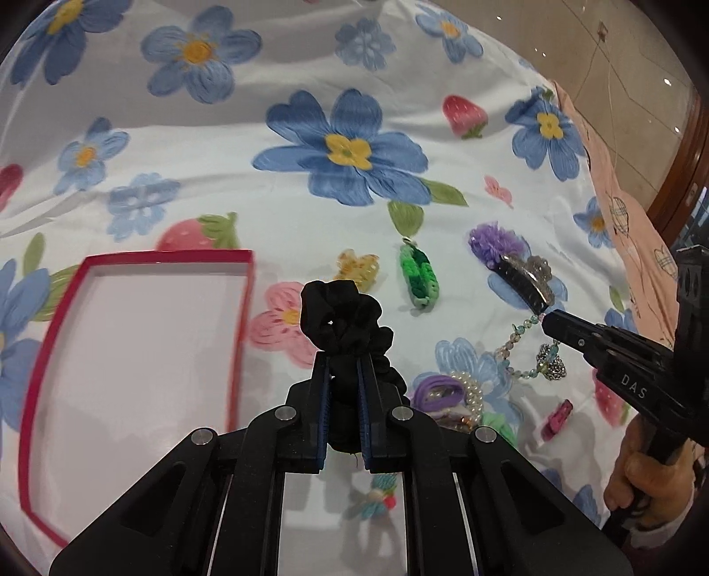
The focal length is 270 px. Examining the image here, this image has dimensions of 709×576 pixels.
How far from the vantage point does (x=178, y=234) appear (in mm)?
252

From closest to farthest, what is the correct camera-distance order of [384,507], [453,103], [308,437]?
1. [308,437]
2. [384,507]
3. [453,103]

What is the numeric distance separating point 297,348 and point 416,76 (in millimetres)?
508

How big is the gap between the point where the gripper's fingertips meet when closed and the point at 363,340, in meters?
0.020

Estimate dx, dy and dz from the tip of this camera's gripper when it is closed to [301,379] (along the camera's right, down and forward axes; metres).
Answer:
(-0.029, 0.030, 0.062)

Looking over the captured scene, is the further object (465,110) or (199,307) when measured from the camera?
(465,110)

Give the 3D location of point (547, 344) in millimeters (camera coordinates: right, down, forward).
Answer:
(238, 61, 247)

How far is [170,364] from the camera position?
179 mm

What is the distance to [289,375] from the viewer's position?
0.192 metres

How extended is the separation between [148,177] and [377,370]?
1.201 feet

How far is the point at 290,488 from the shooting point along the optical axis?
0.140 meters

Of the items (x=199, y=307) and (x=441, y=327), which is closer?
(x=199, y=307)

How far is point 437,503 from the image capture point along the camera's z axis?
4.5cm

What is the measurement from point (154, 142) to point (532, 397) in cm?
56.3

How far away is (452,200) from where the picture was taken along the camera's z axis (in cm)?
39.1

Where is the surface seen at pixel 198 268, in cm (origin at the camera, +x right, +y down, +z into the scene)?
(-13.5, -2.2, 23.4)

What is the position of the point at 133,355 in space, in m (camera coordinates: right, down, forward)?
(-0.175, 0.054, 0.176)

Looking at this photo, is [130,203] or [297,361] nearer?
[297,361]

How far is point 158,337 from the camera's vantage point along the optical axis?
190mm

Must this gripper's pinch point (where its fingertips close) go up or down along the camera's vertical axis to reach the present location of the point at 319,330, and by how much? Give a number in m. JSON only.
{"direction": "up", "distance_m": 0.018}

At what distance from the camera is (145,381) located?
0.166 m

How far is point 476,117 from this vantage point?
429 mm

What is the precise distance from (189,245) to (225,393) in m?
0.158

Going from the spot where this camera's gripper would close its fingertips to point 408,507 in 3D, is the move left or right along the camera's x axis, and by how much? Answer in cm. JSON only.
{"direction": "right", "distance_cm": 1.7}

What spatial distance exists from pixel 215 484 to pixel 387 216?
0.305 metres

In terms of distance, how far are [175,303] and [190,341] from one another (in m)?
0.044

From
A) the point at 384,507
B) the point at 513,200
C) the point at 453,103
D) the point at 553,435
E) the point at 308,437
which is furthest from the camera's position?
the point at 513,200
